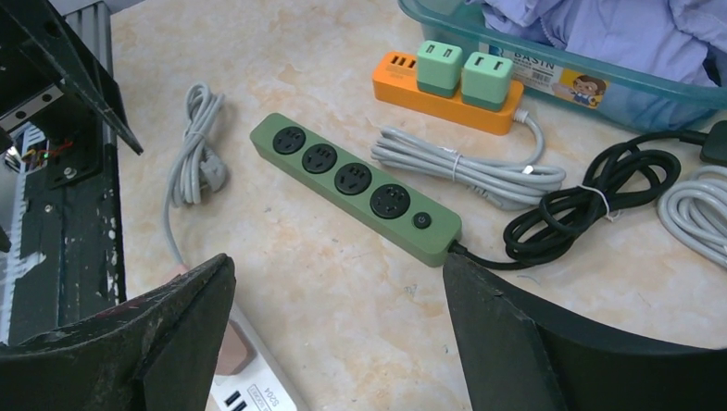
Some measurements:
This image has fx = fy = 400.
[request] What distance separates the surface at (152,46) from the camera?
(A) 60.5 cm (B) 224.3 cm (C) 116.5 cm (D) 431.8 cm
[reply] A
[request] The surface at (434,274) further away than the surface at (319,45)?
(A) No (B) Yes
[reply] A
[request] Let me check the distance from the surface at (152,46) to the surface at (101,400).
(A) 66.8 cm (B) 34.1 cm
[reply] A
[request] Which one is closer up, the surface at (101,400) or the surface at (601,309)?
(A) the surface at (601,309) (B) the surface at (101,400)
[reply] B
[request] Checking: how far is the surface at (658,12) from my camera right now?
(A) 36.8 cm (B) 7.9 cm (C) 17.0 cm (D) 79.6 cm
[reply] A
